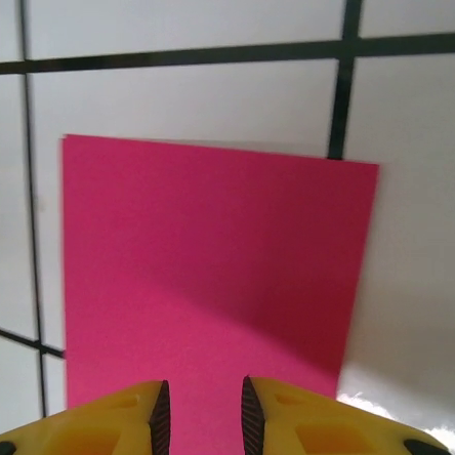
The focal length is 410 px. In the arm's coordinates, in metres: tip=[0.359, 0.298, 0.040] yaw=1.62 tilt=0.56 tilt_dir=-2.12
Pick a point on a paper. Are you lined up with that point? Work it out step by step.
Paper: pixel (209, 256)
Spot straight below the gripper: (245, 358)
Error right in the image ≈ -0.010 m
Error up in the image ≈ 0.029 m
Image right, in the arm's axes = (cos(yaw), sin(yaw)) = (cos(1.62), sin(1.62)) = (-0.049, 0.999)
Image up, in the arm's axes = (-sin(yaw), cos(yaw)) = (-0.999, -0.049)
Move = error right · image right + error up · image up = -0.010 · (-0.049, 0.999) + 0.029 · (-0.999, -0.049) = (-0.028, -0.011) m
Goal = tip + move = (0.359, 0.298) + (-0.028, -0.011) = (0.331, 0.287) m
Length of the move = √((-0.028)² + (-0.011)²) = 0.030 m
Lined up (within 0.02 m)? 0.030 ≥ 0.02, so no
